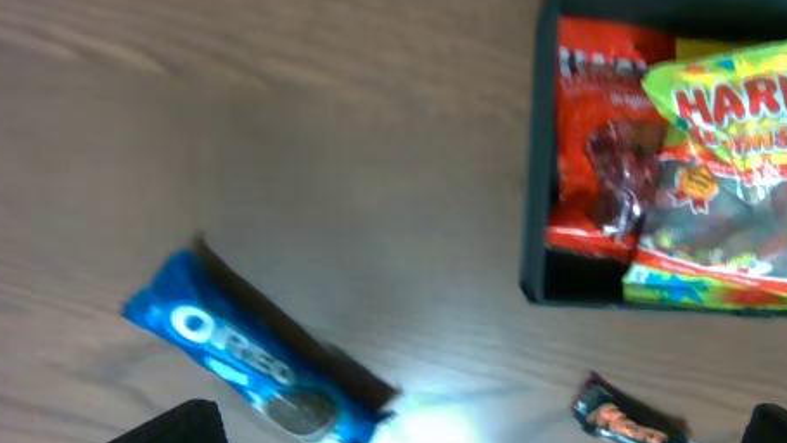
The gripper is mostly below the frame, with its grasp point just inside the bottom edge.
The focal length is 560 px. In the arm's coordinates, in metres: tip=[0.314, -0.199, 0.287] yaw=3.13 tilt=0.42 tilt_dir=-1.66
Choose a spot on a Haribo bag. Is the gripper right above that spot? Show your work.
Haribo bag: pixel (772, 106)
Where the gripper would land: (461, 267)
Gap right in the image ≈ 0.169 m
Gap up in the image ≈ 0.098 m
Image right, in the arm's axes = (cos(yaw), sin(yaw)) = (cos(3.13), sin(3.13)) = (-1.000, 0.012)
Image up, in the arm's axes = (-sin(yaw), cos(yaw)) = (-0.012, -1.000)
Move = gap right × image right + gap up × image up = 0.169 × (-1.000, 0.012) + 0.098 × (-0.012, -1.000) = (-0.170, -0.096) m
New position = tip + move = (0.314, -0.199) + (-0.170, -0.096) = (0.144, -0.295) m
Distance to move = √((-0.170)² + (-0.096)²) = 0.195 m
Lined up (within 0.02 m)? 0.195 ≥ 0.02, so no
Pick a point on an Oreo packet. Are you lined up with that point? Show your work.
Oreo packet: pixel (184, 307)
Where the gripper would land: (461, 267)
Gap right in the image ≈ -0.178 m
Gap up in the image ≈ -0.024 m
Image right, in the arm's axes = (cos(yaw), sin(yaw)) = (cos(3.13), sin(3.13)) = (-1.000, 0.012)
Image up, in the arm's axes = (-sin(yaw), cos(yaw)) = (-0.012, -1.000)
Move = gap right × image right + gap up × image up = -0.178 × (-1.000, 0.012) + (-0.024) × (-0.012, -1.000) = (0.178, 0.022) m
New position = tip + move = (0.314, -0.199) + (0.178, 0.022) = (0.492, -0.177) m
Distance to move = √(0.178² + 0.022²) = 0.179 m
Lined up (within 0.02 m)? 0.179 ≥ 0.02, so no
